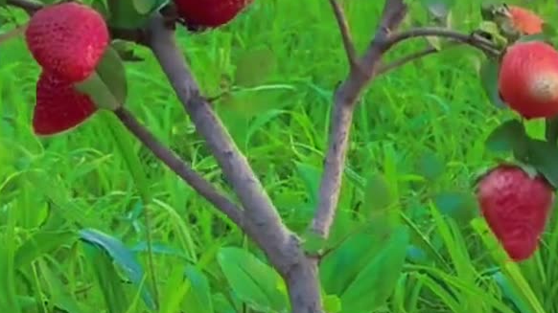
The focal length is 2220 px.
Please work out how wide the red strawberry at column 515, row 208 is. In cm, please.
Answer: 2.6 centimetres
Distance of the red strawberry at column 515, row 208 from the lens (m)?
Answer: 0.781 metres
